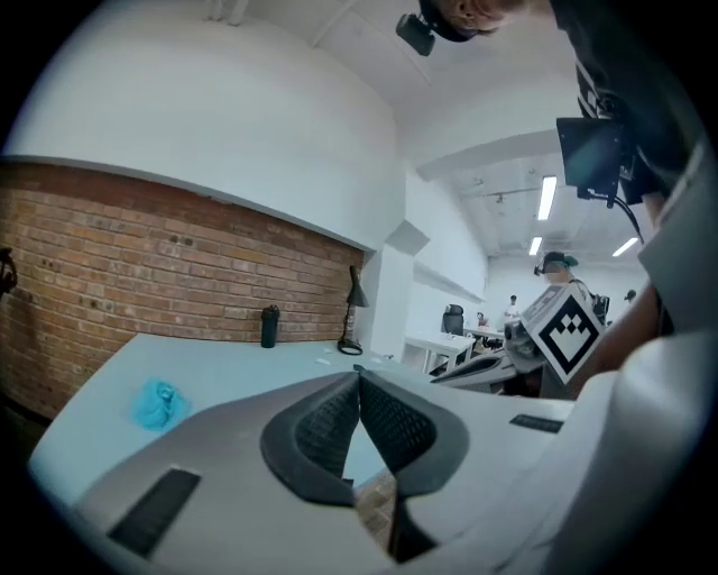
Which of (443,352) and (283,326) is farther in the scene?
(443,352)

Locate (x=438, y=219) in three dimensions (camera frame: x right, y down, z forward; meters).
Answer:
(1.067, -0.881, 2.059)

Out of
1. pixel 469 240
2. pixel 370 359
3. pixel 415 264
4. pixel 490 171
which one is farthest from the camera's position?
pixel 469 240

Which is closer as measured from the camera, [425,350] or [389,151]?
[389,151]

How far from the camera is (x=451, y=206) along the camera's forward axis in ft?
8.08

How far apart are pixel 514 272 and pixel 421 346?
5435 mm

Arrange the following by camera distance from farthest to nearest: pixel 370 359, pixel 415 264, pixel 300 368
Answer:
pixel 415 264, pixel 370 359, pixel 300 368

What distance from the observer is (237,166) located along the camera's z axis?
0.56 metres

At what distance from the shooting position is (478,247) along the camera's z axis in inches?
149.92

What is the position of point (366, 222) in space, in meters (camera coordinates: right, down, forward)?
(0.054, -0.419, 1.092)

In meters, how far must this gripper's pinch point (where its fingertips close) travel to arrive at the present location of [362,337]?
1.08

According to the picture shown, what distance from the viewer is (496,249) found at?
14.874 feet

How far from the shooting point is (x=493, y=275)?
484.3cm

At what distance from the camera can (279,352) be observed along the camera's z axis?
0.74 metres

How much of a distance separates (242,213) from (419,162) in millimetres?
1285

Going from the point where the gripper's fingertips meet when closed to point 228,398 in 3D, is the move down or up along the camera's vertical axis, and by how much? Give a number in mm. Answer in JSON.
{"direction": "down", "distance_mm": 248}

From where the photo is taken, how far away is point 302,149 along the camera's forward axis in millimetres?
754

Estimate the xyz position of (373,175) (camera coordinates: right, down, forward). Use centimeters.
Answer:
(11.0, -81.3, 112.4)

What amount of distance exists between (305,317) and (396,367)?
1.905ft

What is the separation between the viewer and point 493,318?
4.65m

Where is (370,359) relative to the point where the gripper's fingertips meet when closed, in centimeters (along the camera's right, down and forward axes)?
(5.9, 34.2, 74.1)

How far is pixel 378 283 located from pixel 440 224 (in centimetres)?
161.4

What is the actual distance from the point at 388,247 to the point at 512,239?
16.130 ft

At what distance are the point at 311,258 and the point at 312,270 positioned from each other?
0.222 ft

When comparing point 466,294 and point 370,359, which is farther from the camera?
point 466,294

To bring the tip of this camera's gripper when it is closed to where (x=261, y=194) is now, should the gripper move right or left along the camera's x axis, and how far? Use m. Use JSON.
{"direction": "left", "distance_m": 0.442}

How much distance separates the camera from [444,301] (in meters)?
2.53
